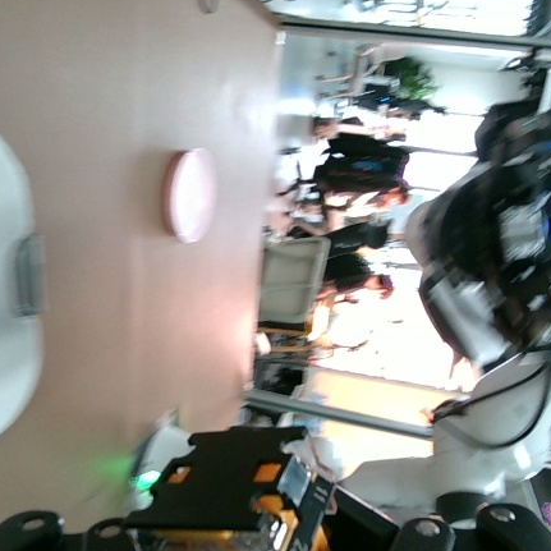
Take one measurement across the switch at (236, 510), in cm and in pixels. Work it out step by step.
True size ≈ 3.9 cm
Endpoints: (138, 510), (325, 510)
Size in pixels = 325 - 138 = 187 px
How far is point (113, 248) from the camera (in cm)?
76.8
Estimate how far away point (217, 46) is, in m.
1.024
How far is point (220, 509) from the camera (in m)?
0.095
